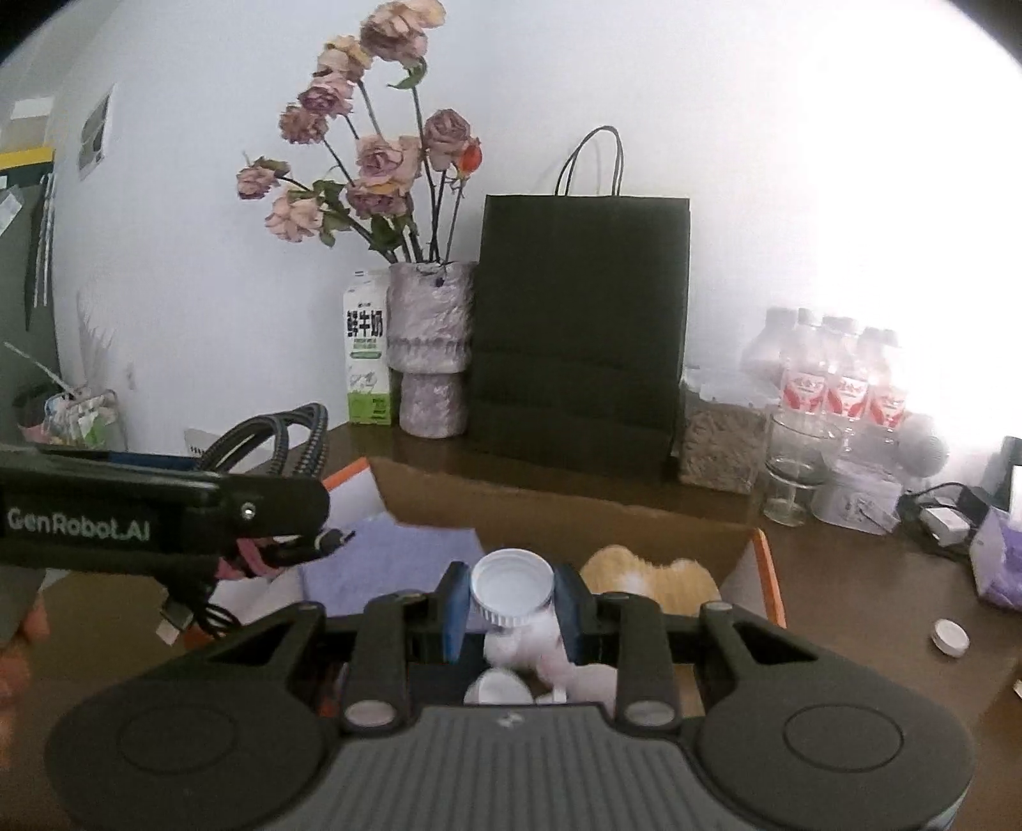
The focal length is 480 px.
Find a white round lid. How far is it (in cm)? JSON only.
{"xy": [512, 581], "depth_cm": 14.9}
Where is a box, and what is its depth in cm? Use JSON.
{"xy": [370, 402], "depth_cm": 70.1}
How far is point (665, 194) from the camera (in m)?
0.527
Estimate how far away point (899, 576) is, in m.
0.356
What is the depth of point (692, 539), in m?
0.332
